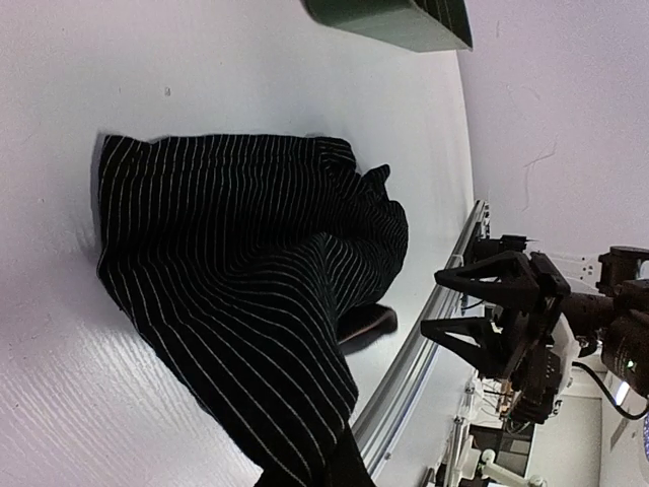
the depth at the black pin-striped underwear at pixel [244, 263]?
171 mm

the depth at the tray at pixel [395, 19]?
231 mm

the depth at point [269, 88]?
207 mm

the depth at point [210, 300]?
137 mm

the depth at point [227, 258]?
167 mm

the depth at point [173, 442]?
156 mm

